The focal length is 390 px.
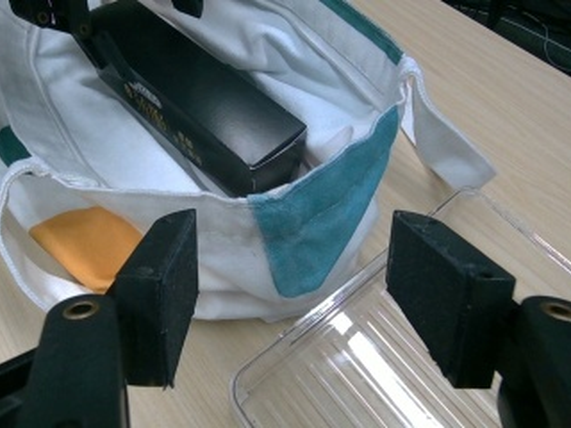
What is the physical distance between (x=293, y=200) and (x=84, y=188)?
3.98 inches

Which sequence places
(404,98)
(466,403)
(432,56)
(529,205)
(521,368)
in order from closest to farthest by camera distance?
(521,368), (404,98), (466,403), (529,205), (432,56)

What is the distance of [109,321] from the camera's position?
63mm

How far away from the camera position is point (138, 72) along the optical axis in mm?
247

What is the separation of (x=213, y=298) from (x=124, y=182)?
87mm

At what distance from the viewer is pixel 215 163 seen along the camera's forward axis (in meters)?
0.24

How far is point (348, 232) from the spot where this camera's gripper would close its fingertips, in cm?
7.5

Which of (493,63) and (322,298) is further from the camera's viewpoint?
(493,63)

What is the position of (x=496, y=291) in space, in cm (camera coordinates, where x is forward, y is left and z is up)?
(7.2, -3.8, -1.4)

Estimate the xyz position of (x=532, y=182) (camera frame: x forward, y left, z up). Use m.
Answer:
(0.318, -0.194, 0.025)

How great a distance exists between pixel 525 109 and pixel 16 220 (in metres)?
0.42

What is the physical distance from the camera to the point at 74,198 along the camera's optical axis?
23.1cm

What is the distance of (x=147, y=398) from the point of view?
19.7 cm

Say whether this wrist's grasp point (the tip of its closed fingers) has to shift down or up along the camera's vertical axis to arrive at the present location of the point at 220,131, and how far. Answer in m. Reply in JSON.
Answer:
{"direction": "up", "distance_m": 0.055}

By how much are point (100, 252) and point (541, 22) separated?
2014 millimetres

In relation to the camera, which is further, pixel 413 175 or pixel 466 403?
pixel 413 175

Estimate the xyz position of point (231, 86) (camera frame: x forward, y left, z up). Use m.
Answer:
(0.246, 0.035, 0.082)

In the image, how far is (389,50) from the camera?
218mm

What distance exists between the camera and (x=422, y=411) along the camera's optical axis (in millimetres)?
214

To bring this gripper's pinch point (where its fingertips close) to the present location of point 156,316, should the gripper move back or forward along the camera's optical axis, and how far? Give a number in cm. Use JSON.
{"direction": "back", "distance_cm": 4.2}

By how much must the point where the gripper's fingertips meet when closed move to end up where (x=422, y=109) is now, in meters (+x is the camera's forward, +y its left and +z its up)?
(0.079, -0.064, 0.057)

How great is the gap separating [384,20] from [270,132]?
0.905ft

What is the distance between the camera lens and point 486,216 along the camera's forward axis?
11.54 inches

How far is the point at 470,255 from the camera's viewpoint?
0.259 feet

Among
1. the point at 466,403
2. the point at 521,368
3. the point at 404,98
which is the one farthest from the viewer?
the point at 466,403

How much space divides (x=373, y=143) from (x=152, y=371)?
0.439 feet

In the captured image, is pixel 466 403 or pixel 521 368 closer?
pixel 521 368
